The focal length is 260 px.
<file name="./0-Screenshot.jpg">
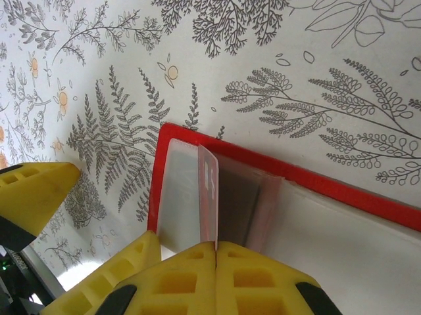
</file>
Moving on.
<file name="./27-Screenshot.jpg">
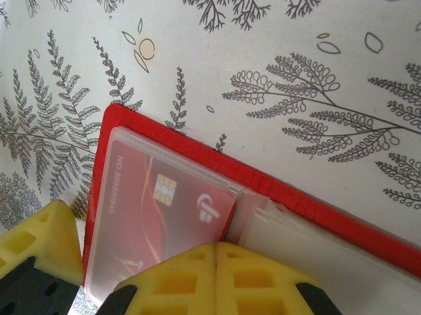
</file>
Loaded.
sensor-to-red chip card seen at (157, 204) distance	10 centimeters
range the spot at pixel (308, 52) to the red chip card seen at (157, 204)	7 centimeters
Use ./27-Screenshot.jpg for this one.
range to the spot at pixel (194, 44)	9 centimeters
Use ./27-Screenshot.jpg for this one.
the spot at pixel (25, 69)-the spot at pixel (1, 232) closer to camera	The spot at pixel (25, 69)
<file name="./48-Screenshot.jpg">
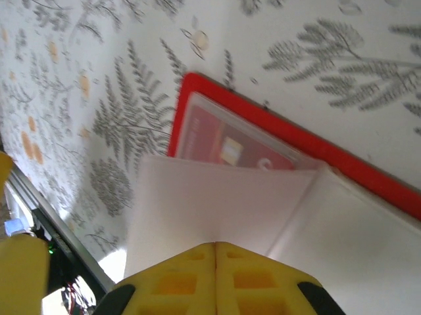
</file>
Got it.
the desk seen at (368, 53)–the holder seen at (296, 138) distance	3 centimeters
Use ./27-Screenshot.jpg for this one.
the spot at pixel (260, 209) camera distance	8 centimeters
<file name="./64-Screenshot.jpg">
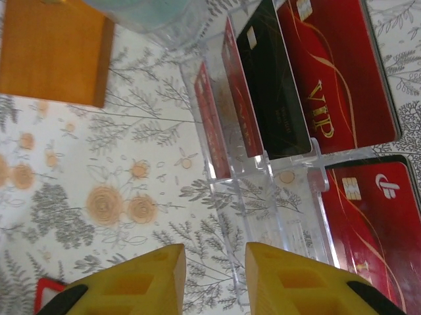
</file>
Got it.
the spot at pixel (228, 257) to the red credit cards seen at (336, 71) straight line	18 centimeters
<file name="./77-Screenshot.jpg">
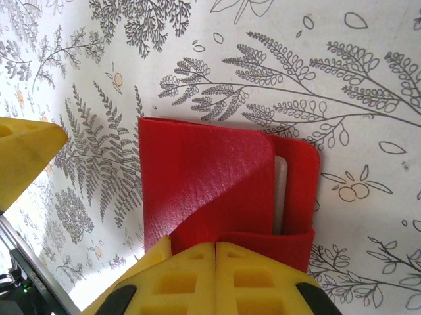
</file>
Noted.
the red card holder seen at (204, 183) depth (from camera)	10 centimeters
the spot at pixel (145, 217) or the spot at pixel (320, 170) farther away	The spot at pixel (145, 217)
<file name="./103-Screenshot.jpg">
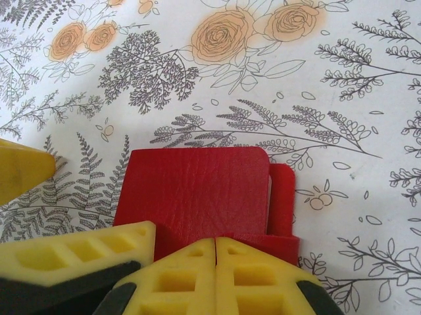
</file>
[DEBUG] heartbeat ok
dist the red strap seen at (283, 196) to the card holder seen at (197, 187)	3 centimeters
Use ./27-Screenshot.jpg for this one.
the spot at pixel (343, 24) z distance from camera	7 centimeters
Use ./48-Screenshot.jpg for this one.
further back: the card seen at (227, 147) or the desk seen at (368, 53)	The card
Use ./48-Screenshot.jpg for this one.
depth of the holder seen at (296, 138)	10 centimeters
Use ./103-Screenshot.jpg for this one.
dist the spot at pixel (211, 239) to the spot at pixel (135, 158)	6 centimeters
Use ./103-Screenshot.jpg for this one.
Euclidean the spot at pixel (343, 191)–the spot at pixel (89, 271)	9 centimeters
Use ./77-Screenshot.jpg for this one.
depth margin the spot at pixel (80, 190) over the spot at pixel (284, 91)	12 centimeters
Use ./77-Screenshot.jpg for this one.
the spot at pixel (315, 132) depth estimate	8 centimeters
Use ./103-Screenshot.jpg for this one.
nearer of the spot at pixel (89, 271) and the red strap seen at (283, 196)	The spot at pixel (89, 271)
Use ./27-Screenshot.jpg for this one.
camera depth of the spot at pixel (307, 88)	7 centimeters
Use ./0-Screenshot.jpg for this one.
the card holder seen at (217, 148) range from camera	13 centimeters
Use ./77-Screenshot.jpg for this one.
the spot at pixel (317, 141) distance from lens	8 centimeters
